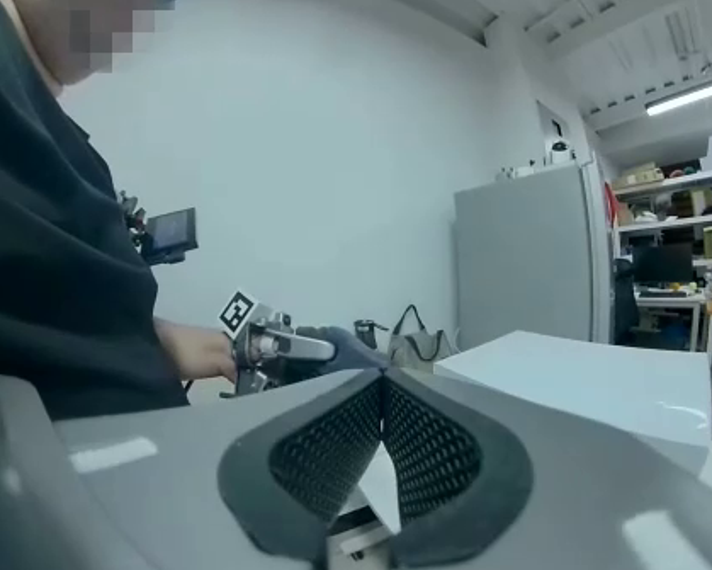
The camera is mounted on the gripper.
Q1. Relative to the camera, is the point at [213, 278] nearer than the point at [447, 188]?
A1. Yep.

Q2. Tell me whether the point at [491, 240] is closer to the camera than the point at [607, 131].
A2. Yep.

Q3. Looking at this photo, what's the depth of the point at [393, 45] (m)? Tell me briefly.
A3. I'd say 0.966 m.

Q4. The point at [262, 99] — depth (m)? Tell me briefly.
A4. 0.793 m, roughly.

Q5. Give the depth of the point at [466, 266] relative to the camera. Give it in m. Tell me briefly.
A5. Approximately 0.966 m.

